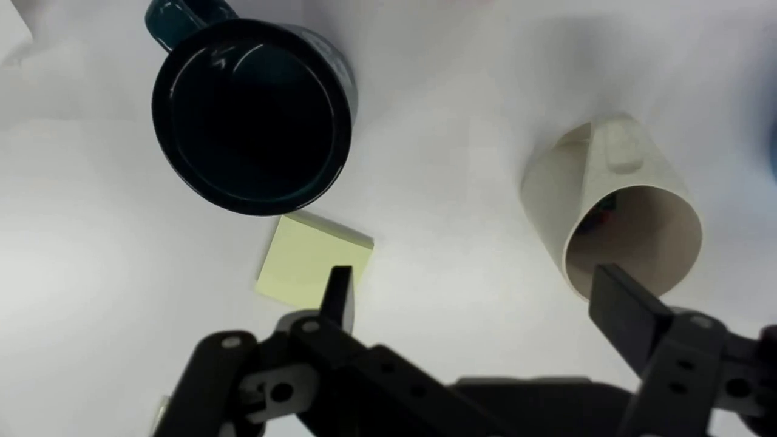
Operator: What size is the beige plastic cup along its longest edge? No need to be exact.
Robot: 124 mm.
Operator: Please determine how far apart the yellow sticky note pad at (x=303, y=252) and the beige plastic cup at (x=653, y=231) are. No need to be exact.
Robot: 247 mm.
